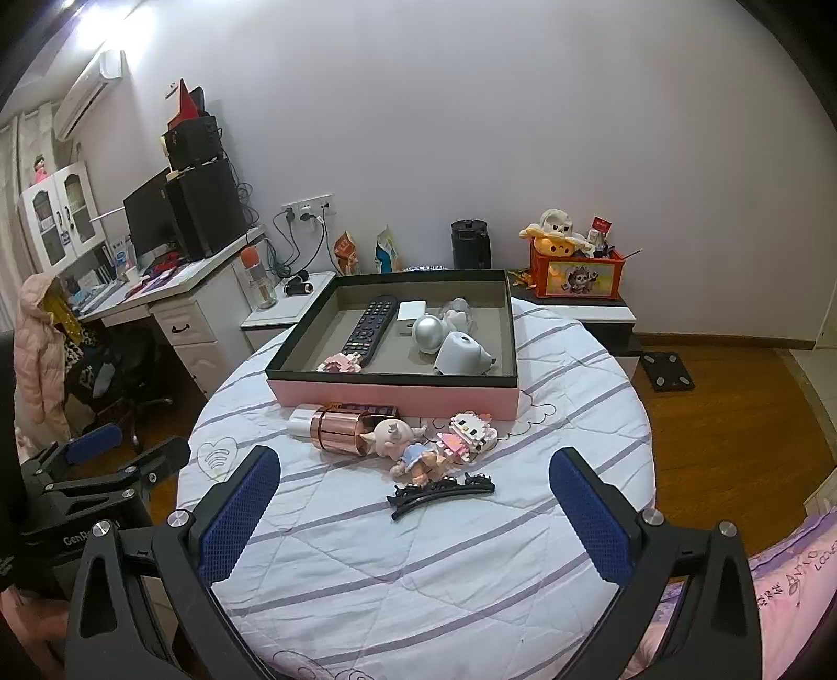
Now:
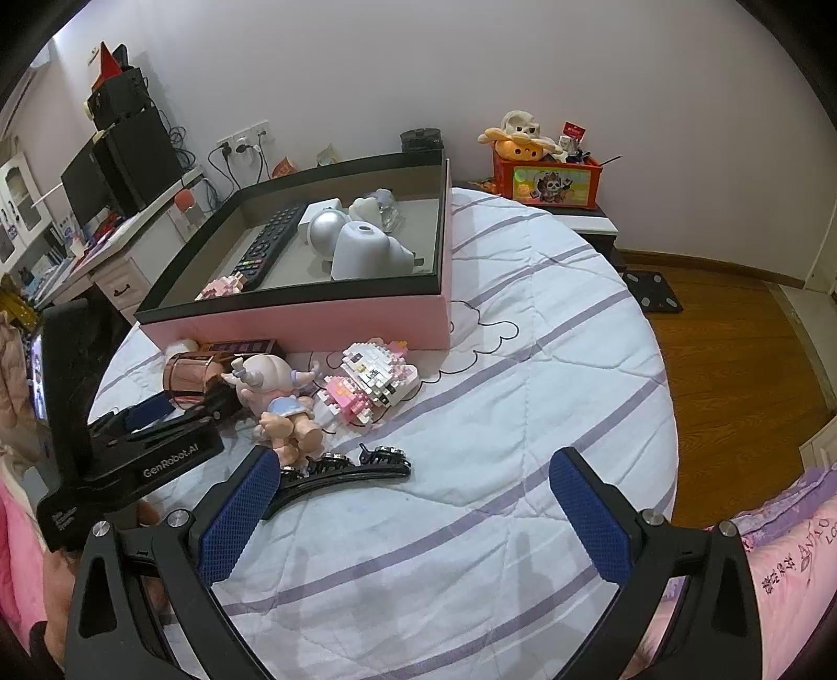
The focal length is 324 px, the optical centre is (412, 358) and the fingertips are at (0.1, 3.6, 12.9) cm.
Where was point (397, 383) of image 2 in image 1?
[487, 438]
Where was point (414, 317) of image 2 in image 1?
[497, 400]
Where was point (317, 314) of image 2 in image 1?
[435, 394]
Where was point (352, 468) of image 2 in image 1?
[458, 487]
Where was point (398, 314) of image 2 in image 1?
[487, 397]
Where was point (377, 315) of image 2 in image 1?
[473, 397]
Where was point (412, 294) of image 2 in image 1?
[498, 387]
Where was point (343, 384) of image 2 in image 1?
[453, 437]
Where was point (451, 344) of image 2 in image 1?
[516, 417]
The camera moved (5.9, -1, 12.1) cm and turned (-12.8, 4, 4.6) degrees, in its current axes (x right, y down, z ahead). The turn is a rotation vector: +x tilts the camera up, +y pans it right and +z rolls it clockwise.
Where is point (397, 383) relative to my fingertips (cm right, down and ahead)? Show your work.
Match in image 1: (487, 438)
Lens distortion: too large to triangulate
Estimated depth ≈ 17.5 cm
Right of the camera = (x − centre x) × depth / focal length = (397 − 412) × 17.5 / 324 = -0.8 cm
Down from the camera = (y − centre y) × depth / focal length = (383 − 358) × 17.5 / 324 = 1.4 cm
From the fingertips = (right, down, depth) − fingertips = (-0.8, 1.4, 17.5) − (0.1, 3.6, 12.9) = (-0.9, -2.2, 4.6) cm
If I closed now, would that point be between the fingertips? no
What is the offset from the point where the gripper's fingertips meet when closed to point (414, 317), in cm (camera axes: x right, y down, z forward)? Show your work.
Match in image 1: (497, 400)
Lens distortion: small
Without the rotation = (497, 400) rotated by (12.8, -4, -4.6) degrees = (473, 321)
Disparity in x = 473 − 414 = 59 px
Pixels from centre = 473 − 412 = 61 px
Depth = (focal length × move right − pixels from centre × move ahead) / disparity = (324 × 5.9 − 61 × 12.1) / 59 = (1911.6 − 738.1) / 59 = 1173.5 / 59 = 19.9 cm
Right of the camera = (x − centre x) × depth / focal length = (414 − 412) × 19.9 / 324 = 0.1 cm
Down from the camera = (y − centre y) × depth / focal length = (317 − 358) × 19.9 / 324 = -2.5 cm
From the fingertips = (right, down, depth) − fingertips = (0.1, -2.5, 19.9) − (0.1, 3.6, 12.9) = (0.0, -6.1, 7.0) cm
If I closed now, would that point be between the fingertips? no
